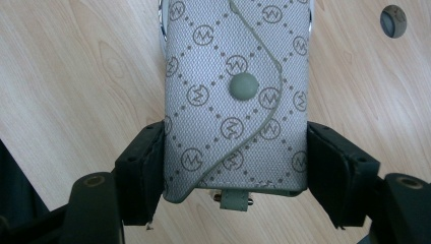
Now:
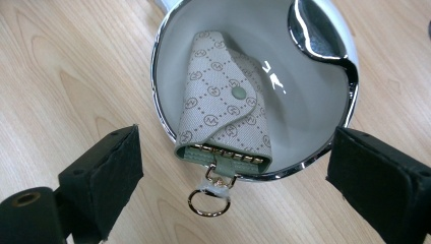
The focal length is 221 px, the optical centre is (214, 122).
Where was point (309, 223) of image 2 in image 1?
hidden
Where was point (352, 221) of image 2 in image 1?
hidden
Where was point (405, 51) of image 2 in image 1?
[360, 30]
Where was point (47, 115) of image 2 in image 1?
[53, 32]
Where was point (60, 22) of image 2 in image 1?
out of view
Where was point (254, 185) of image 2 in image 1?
hidden
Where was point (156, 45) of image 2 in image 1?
out of view
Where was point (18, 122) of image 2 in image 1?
[26, 34]
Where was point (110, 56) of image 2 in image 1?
out of view
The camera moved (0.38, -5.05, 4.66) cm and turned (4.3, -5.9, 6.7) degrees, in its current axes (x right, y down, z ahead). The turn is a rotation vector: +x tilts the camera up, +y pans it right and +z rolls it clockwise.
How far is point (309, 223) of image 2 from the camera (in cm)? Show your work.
In image 1: hidden, so can't triangulate
Depth ≈ 22.1 cm
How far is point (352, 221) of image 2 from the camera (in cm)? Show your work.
In image 1: hidden, so can't triangulate
Depth ≈ 22.6 cm
